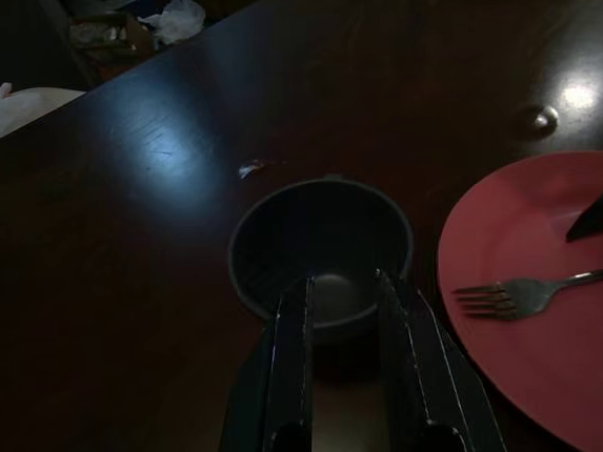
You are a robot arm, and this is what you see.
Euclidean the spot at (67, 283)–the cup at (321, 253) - 0.201 metres
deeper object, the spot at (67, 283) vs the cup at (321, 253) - The spot at (67, 283)
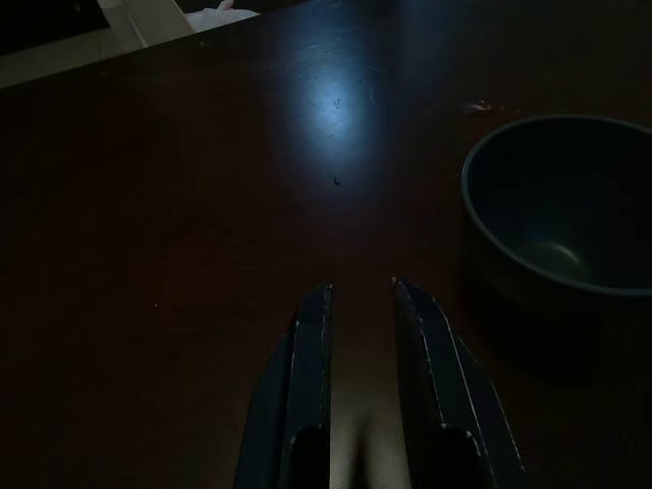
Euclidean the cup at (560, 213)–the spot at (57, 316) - 0.287 metres
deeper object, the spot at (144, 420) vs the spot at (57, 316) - The spot at (57, 316)
